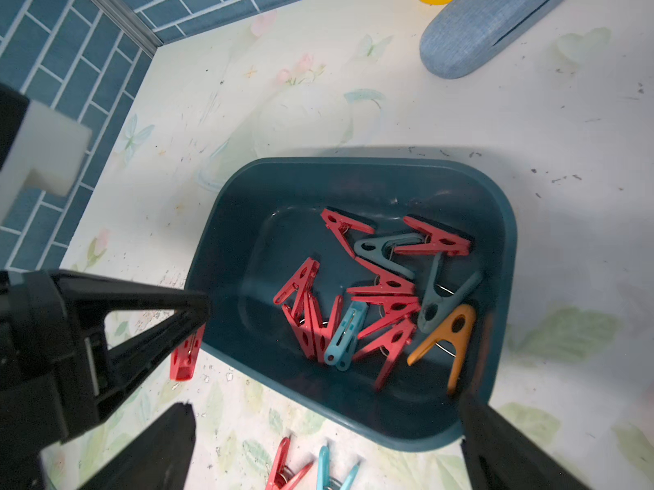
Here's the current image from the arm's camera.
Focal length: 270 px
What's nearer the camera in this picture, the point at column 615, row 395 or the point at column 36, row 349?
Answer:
the point at column 36, row 349
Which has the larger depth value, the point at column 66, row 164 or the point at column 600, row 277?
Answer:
the point at column 600, row 277
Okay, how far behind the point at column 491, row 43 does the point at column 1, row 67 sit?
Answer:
~198 mm
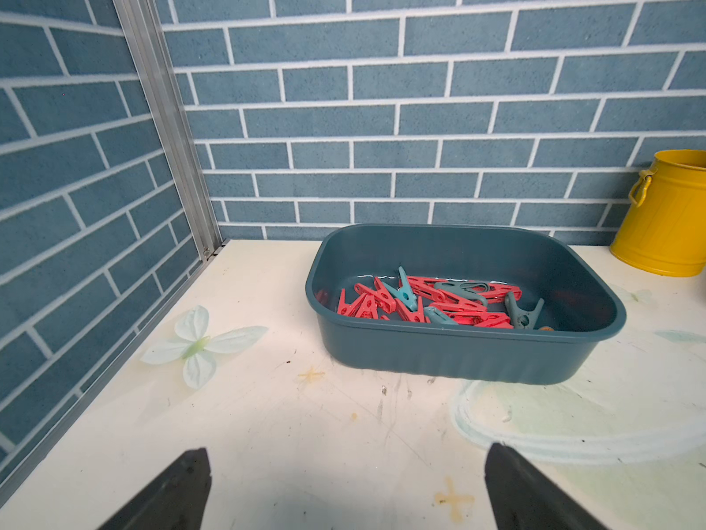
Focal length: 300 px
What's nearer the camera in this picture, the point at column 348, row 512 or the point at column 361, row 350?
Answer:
the point at column 348, row 512
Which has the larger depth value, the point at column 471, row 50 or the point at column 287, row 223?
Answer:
the point at column 287, row 223
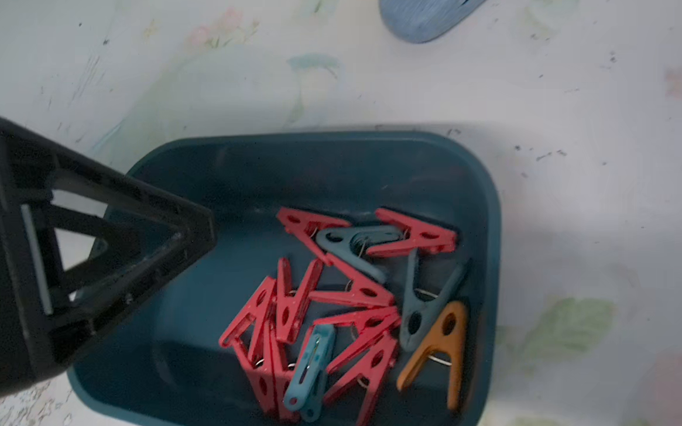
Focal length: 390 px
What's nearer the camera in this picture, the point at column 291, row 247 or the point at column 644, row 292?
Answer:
the point at column 644, row 292
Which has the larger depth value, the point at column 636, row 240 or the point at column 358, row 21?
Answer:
the point at column 358, row 21
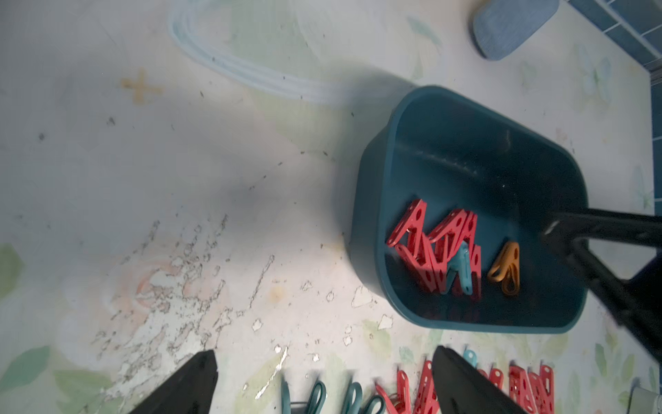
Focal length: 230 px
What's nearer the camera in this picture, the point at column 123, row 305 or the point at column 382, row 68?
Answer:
the point at column 123, row 305
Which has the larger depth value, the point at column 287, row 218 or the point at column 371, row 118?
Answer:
the point at column 371, row 118
